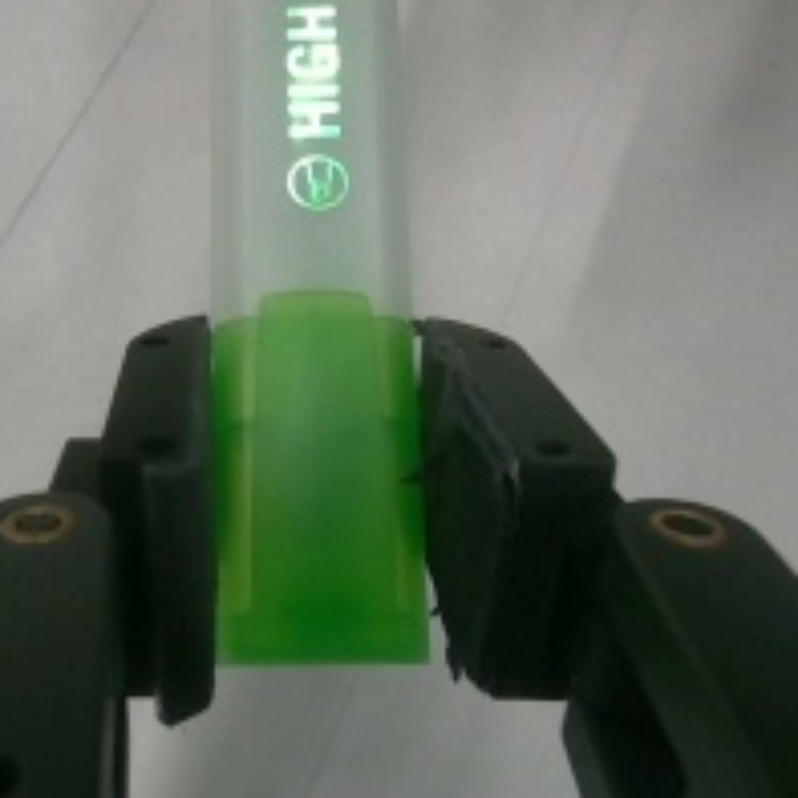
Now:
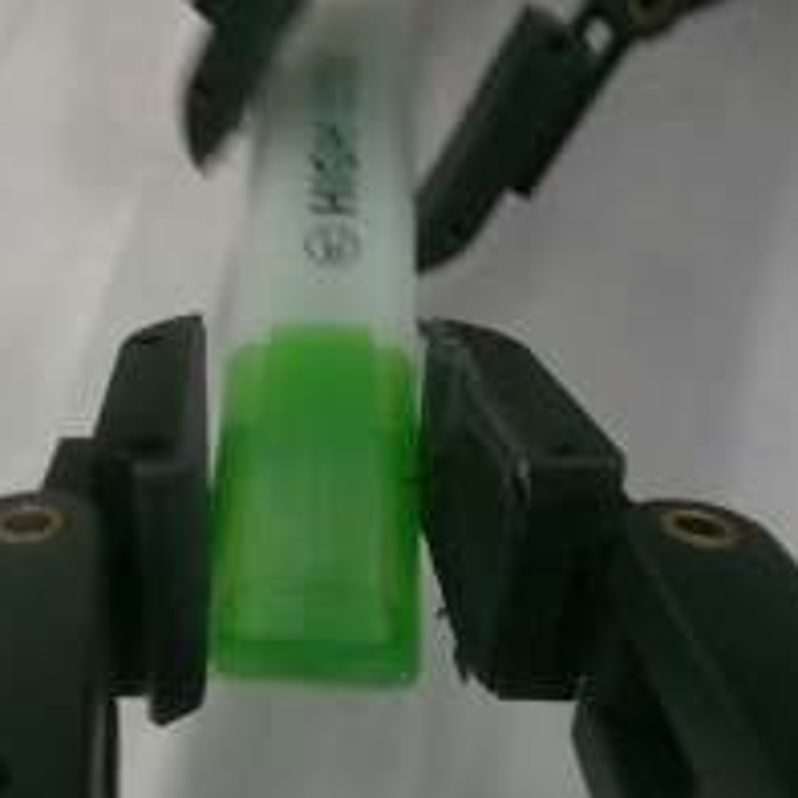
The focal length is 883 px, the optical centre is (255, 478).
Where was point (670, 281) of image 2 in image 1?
out of view
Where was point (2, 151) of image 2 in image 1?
[164, 64]
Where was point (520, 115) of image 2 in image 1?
moved
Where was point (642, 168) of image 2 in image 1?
[791, 132]
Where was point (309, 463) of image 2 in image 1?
moved
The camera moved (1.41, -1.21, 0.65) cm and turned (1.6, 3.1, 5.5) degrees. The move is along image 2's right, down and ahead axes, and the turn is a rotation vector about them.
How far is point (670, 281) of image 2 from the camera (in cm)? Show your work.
Match in image 1: out of view, so can't triangulate
Depth: about 17.8 cm
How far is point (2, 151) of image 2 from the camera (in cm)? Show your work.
Match in image 1: (164, 64)
Lens distortion: small
Without the rotation = (164, 64) rotated by (-1.6, -3.1, -5.5) degrees = (79, 103)
Disparity in x = 79 - 2 = 77 px
Pixels from centre = 79 - 255 = -176 px
Depth = (focal length * move right - pixels from centre * move ahead) / disparity = (883 * 1.41 - (-176) * 0.65) / 77 = (1245.03 - (-114.4)) / 77 = 1359.43 / 77 = 17.7 cm
